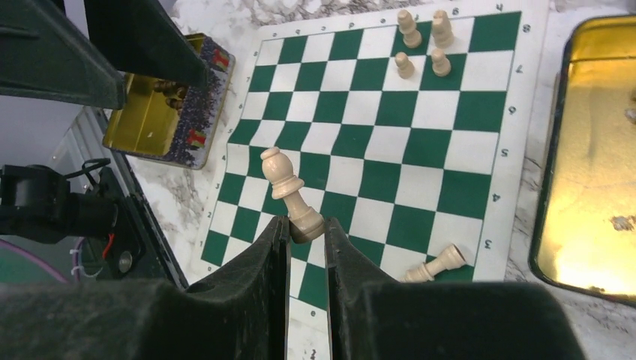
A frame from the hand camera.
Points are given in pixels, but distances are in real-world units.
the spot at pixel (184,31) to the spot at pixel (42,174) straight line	30.0 centimeters.
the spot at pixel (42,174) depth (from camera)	40.6 centimeters.
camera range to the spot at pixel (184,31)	53.5 centimeters.
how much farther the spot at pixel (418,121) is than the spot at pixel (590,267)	8.5 centimeters.
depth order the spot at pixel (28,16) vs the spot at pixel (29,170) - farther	The spot at pixel (29,170).
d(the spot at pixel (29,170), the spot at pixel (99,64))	39.0 centimeters.
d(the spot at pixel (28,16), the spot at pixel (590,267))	32.8 centimeters.
